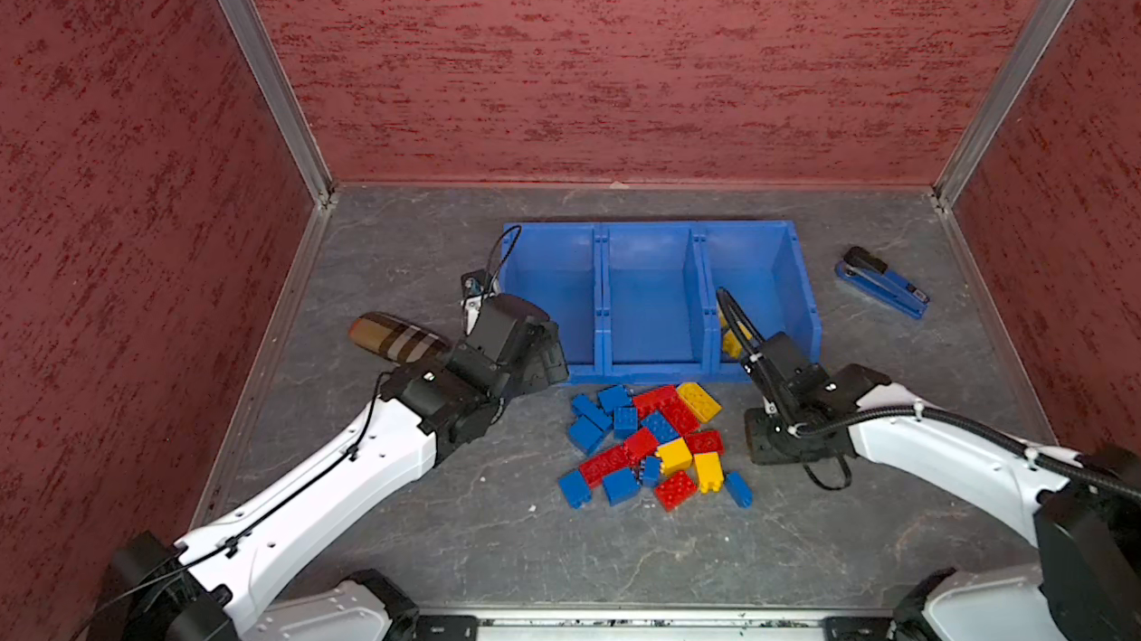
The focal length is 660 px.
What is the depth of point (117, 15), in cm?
75.7
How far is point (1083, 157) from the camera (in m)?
0.920
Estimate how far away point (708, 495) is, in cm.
87.3
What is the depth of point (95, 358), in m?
0.728
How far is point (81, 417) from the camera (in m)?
0.712
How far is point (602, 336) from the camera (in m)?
0.915
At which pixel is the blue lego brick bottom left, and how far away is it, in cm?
(574, 486), 88.2 cm
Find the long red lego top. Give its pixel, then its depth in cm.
(669, 401), 94.5 cm
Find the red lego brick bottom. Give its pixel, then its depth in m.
(672, 493), 0.861 m
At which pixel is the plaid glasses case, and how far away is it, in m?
(388, 337), 0.990 m
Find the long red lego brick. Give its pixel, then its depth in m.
(645, 443), 0.889 m
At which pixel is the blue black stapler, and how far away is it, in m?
(868, 274), 1.076 m
